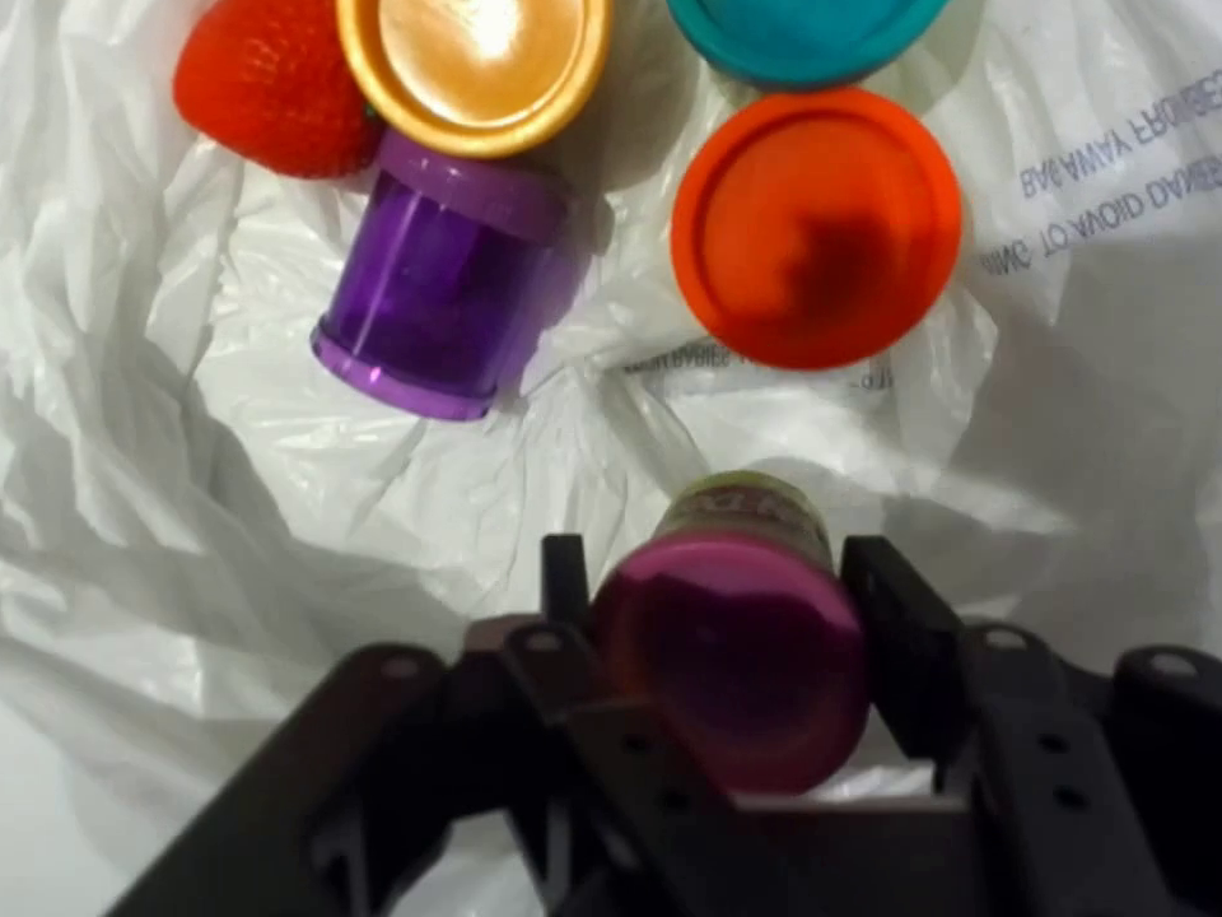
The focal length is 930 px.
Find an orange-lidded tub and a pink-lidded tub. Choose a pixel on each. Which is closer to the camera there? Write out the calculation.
Orange-lidded tub: pixel (479, 64), depth ≈ 17.5 cm
Pink-lidded tub: pixel (735, 664), depth ≈ 14.8 cm
Comparison: 14.8 < 17.5
Answer: pink-lidded tub
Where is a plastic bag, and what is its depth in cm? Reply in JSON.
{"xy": [112, 535], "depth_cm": 22.7}
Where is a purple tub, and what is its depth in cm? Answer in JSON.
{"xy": [442, 293], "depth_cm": 20.5}
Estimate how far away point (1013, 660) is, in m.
0.120
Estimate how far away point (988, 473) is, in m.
0.219
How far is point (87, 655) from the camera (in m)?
0.197
